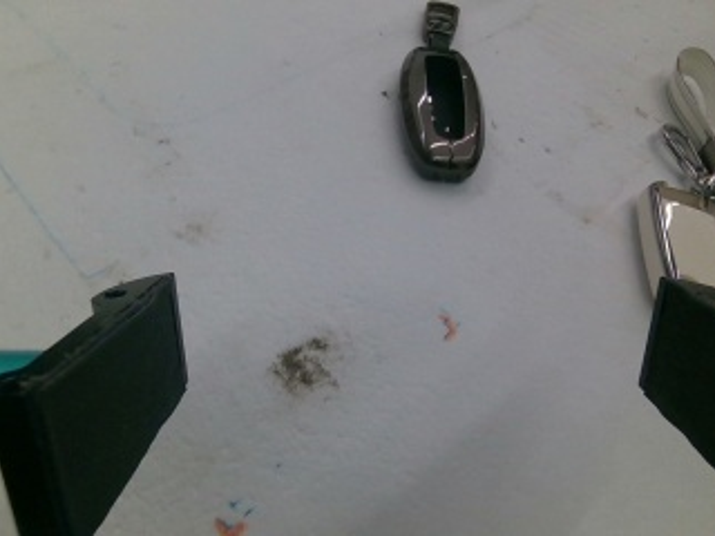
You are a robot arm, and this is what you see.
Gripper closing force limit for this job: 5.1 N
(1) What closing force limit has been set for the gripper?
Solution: The closing force limit is 5.1 N.
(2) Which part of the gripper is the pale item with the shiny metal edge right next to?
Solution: The right-hand black jaw
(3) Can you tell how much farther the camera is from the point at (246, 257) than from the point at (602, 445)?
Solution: 2.8 centimeters
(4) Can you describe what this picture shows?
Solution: Two black gripper jaws frame a scuffed, pale surface with a dark key fob near the top and a shiny, pale item with a metal clip and strap at the right edge.
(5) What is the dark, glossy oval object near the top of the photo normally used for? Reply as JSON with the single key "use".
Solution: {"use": "locking, unlocking or starting a car"}
